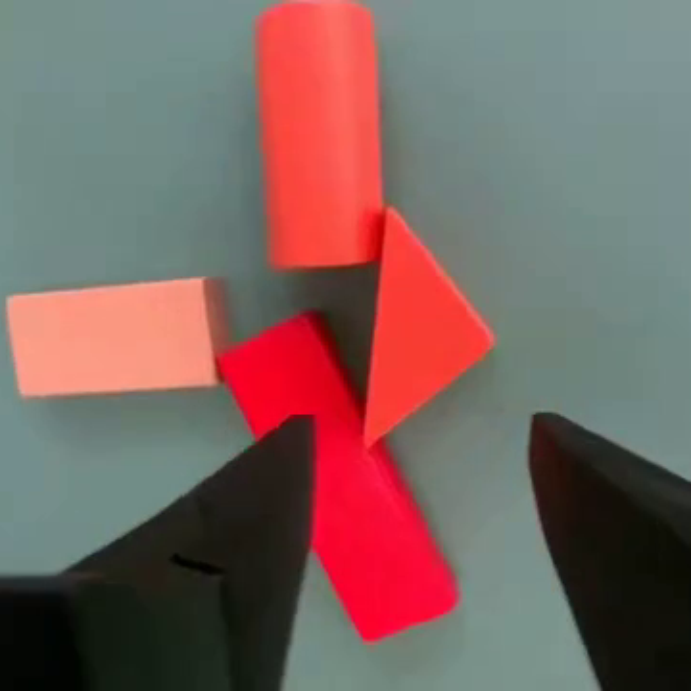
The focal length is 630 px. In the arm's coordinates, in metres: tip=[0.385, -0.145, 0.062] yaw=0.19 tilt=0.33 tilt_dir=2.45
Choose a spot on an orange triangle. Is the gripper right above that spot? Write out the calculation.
Orange triangle: at (411, 329)
Spot straight below the gripper: (469, 380)
Offset right in the image: about -0.012 m
Offset up in the image: about 0.017 m
Image right, in the arm's axes = (cos(yaw), sin(yaw)) = (cos(0.19), sin(0.19)) = (0.982, 0.189)
Image up, in the arm's axes = (-sin(yaw), cos(yaw)) = (-0.189, 0.982)
Move = offset right * image right + offset up * image up = -0.012 * (0.982, 0.189) + 0.017 * (-0.189, 0.982) = (-0.015, 0.014) m
New position = tip + move = (0.385, -0.145) + (-0.015, 0.014) = (0.370, -0.131) m
Length of the move = sqrt((-0.015)^2 + 0.014^2) = 0.021 m
Lined up (within 0.02 m)? 0.021 >= 0.02, so no
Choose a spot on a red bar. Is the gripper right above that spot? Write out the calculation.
Red bar: at (334, 478)
Spot straight below the gripper: (469, 380)
Offset right in the image: about -0.036 m
Offset up in the image: about -0.026 m
Image right, in the arm's axes = (cos(yaw), sin(yaw)) = (cos(0.19), sin(0.19)) = (0.982, 0.189)
Image up, in the arm's axes = (-sin(yaw), cos(yaw)) = (-0.189, 0.982)
Move = offset right * image right + offset up * image up = -0.036 * (0.982, 0.189) + (-0.026) * (-0.189, 0.982) = (-0.030, -0.032) m
New position = tip + move = (0.385, -0.145) + (-0.030, -0.032) = (0.355, -0.177) m
Length of the move = sqrt((-0.030)^2 + (-0.032)^2) = 0.044 m
Lined up (within 0.02 m)? 0.044 >= 0.02, so no
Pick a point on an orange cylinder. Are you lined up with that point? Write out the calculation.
Orange cylinder: at (319, 131)
Spot straight below the gripper: (469, 380)
Offset right in the image: about -0.035 m
Offset up in the image: about 0.065 m
Image right, in the arm's axes = (cos(yaw), sin(yaw)) = (cos(0.19), sin(0.19)) = (0.982, 0.189)
Image up, in the arm's axes = (-sin(yaw), cos(yaw)) = (-0.189, 0.982)
Move = offset right * image right + offset up * image up = -0.035 * (0.982, 0.189) + 0.065 * (-0.189, 0.982) = (-0.047, 0.057) m
New position = tip + move = (0.385, -0.145) + (-0.047, 0.057) = (0.338, -0.088) m
Length of the move = sqrt((-0.047)^2 + 0.057^2) = 0.074 m
Lined up (within 0.02 m)? 0.074 >= 0.02, so no
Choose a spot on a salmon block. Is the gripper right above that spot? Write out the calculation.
Salmon block: at (114, 336)
Spot straight below the gripper: (469, 380)
Offset right in the image: about -0.100 m
Offset up in the image: about 0.012 m
Image right, in the arm's axes = (cos(yaw), sin(yaw)) = (cos(0.19), sin(0.19)) = (0.982, 0.189)
Image up, in the arm's axes = (-sin(yaw), cos(yaw)) = (-0.189, 0.982)
Move = offset right * image right + offset up * image up = -0.100 * (0.982, 0.189) + 0.012 * (-0.189, 0.982) = (-0.100, -0.007) m
New position = tip + move = (0.385, -0.145) + (-0.100, -0.007) = (0.285, -0.152) m
Length of the move = sqrt((-0.100)^2 + (-0.007)^2) = 0.100 m
Lined up (within 0.02 m)? 0.100 >= 0.02, so no
